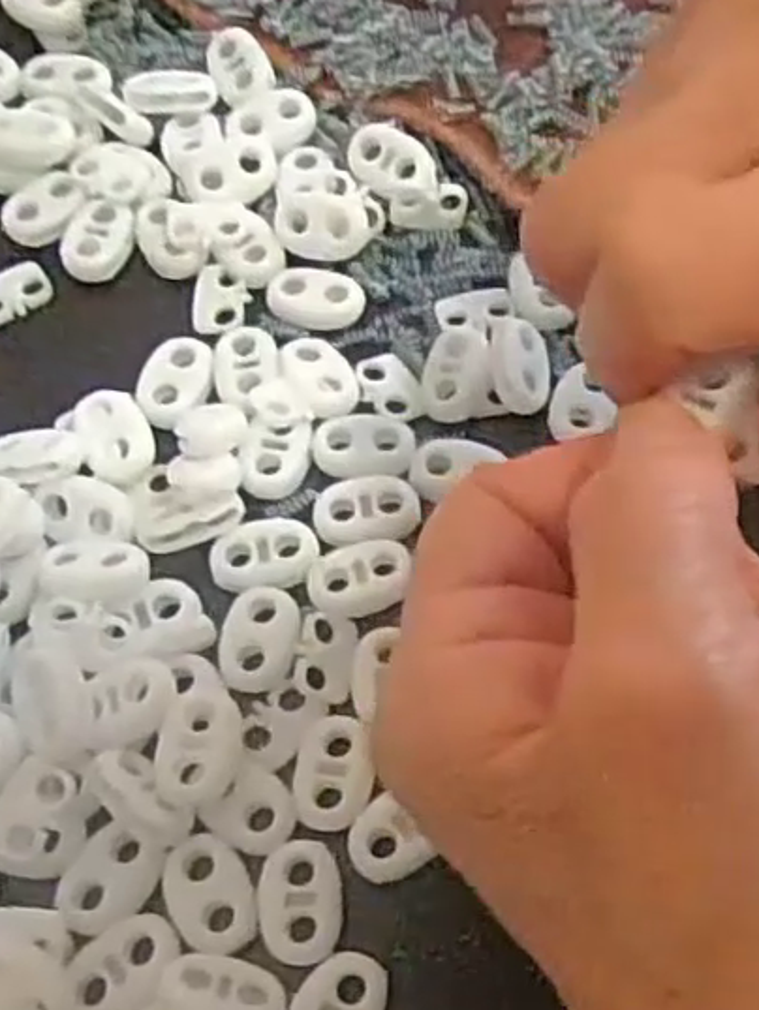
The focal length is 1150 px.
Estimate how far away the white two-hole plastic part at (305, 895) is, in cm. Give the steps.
Edges: (302, 839), (301, 967)
Actual size ≈ 2.4 cm
Size in the image = √((302 - 301)² + (967 - 839)²) = 128 px
Distance from the camera = focal length · actual size / size in the image = 1150 · 2.4 / 128 = 21.6 cm
